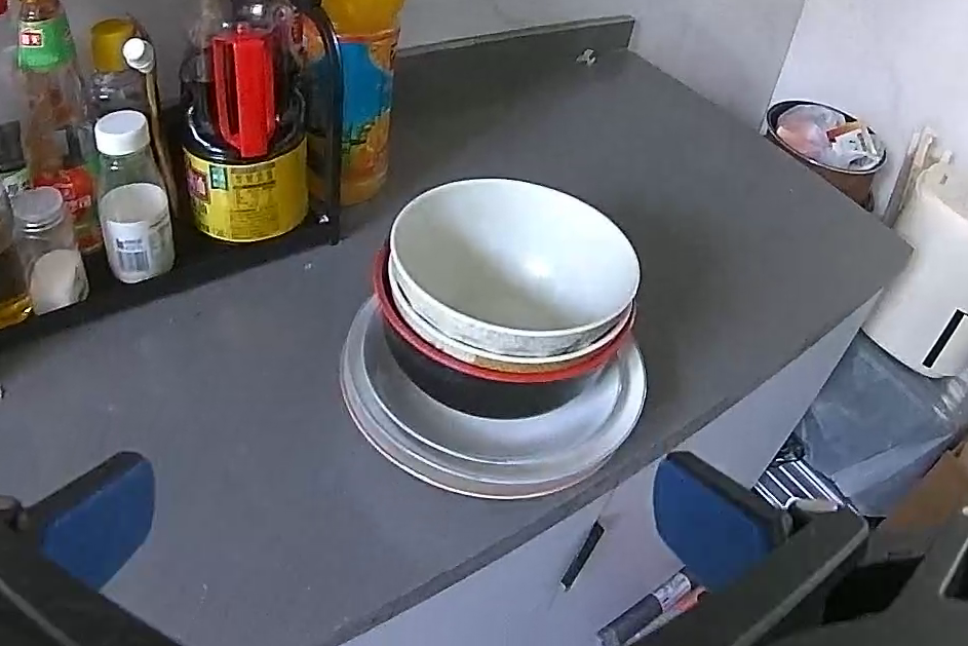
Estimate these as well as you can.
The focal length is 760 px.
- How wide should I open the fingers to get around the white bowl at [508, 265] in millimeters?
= 160
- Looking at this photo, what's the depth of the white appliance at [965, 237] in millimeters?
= 849
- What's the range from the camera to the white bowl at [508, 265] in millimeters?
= 543
